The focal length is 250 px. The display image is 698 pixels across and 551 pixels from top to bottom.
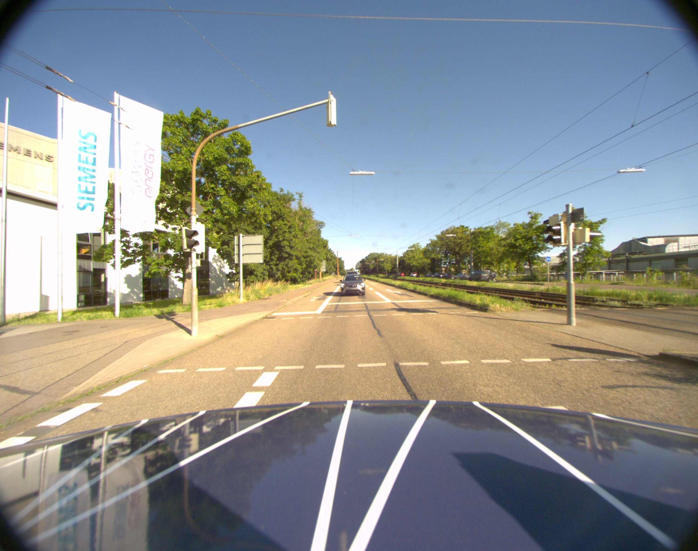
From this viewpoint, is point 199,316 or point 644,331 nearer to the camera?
point 644,331

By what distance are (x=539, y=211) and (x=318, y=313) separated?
134 feet

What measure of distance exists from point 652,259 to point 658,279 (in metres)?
27.6

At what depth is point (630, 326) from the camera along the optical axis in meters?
6.76

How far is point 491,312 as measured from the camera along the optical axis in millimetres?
9164

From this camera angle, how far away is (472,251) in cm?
5435

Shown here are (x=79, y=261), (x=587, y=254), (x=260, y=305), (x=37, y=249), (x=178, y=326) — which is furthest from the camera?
(x=587, y=254)

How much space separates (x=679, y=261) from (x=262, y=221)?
62297 millimetres

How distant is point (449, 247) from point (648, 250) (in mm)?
34479

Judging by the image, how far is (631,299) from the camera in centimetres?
1157

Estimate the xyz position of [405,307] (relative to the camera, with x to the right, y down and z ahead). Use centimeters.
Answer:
(268, 142, 1179)

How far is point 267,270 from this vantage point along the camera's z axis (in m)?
27.3

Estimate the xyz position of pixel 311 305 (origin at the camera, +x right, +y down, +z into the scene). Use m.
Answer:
(-2.25, 1.56, 14.02)

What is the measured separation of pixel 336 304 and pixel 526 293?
564 inches

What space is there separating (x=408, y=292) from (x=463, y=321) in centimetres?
1228

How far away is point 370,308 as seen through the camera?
1207cm

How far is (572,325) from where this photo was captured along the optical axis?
651 centimetres

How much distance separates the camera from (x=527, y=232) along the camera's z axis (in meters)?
34.7

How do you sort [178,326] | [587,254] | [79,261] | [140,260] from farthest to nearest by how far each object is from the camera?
1. [587,254]
2. [79,261]
3. [140,260]
4. [178,326]

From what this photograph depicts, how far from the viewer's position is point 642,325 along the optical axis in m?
6.88

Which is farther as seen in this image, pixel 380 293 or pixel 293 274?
pixel 293 274

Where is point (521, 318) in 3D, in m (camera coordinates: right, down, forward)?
(5.85, 1.38, 8.40)
